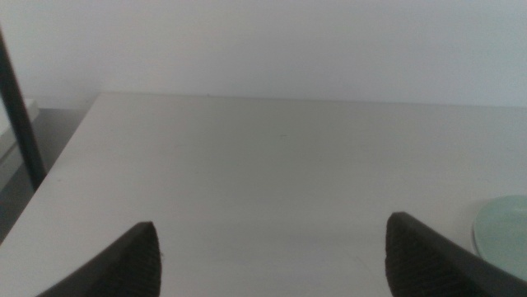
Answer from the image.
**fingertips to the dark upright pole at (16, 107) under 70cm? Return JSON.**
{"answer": true}

